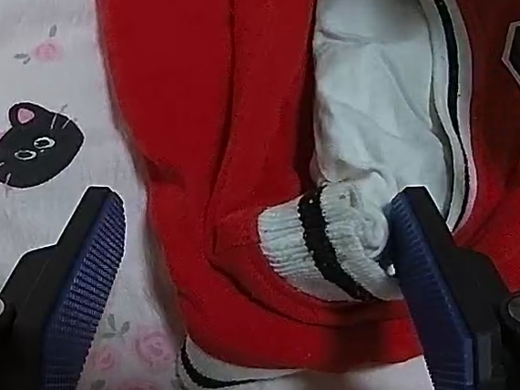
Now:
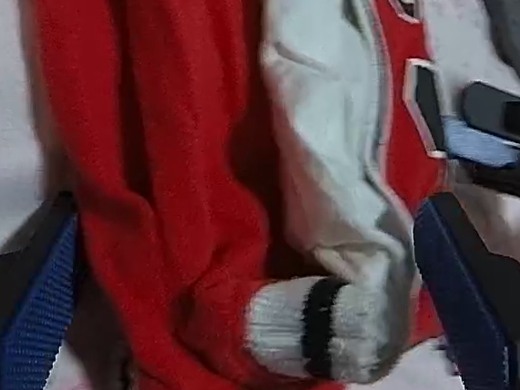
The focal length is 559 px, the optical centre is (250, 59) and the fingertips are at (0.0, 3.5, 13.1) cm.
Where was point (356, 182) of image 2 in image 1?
[378, 126]
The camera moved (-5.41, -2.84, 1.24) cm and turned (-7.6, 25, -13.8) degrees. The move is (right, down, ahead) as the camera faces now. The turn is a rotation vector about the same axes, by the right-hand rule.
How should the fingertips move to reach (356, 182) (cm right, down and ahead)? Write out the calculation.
Same point in image 1: (378, 126)
Lens distortion: small
Without the rotation = (378, 126) rotated by (7.6, -25, 13.8) degrees = (121, 50)
Disparity in x = 121 − 356 = -235 px
Pixels from centre = 121 − 250 = -129 px
Depth = (focal length × move right − pixels from centre × move ahead) ÷ disparity = (559 × (-5.41) − (-129) × 1.24) ÷ (-235) = (-3024.19 − (-159.96)) ÷ (-235) = -2864.23 ÷ (-235) = 12.2 cm
Right of the camera = (x − centre x) × depth ÷ focal length = (356 − 250) × 12.2 ÷ 559 = 2.3 cm
Down from the camera = (y − centre y) × depth ÷ focal length = (182 − 59) × 12.2 ÷ 559 = 2.7 cm
From the fingertips = (right, down, depth) − fingertips = (2.3, 2.7, 12.2) − (0.0, 3.5, 13.1) = (2.3, -0.8, -0.9) cm
Would the fingertips close on that exact spot? maybe
